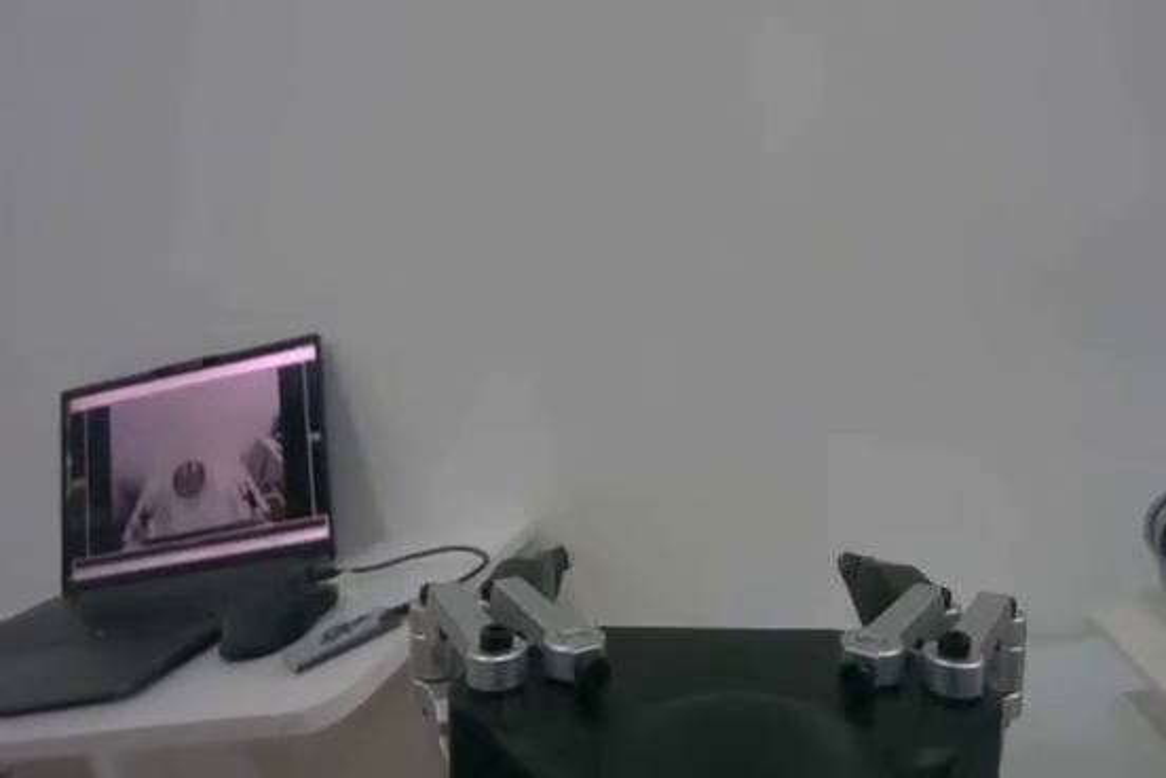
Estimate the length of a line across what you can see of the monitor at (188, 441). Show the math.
Real size ≈ 24.7 cm
Opposite edges: (179, 364), (205, 567)
Apparent size = √((205 − 179)² + (567 − 364)²) = 205 px
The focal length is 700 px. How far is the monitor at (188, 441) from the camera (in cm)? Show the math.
Distance from the camera = focal length × real size ÷ apparent size = 700 × 24.7 ÷ 205 = 84.3 cm
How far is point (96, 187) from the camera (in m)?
0.856
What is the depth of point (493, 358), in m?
0.775
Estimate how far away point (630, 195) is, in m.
0.730
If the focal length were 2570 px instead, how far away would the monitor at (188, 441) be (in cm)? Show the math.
Distance from the camera = focal length × real size ÷ apparent size = 2570 × 24.7 ÷ 205 = 309.7 cm
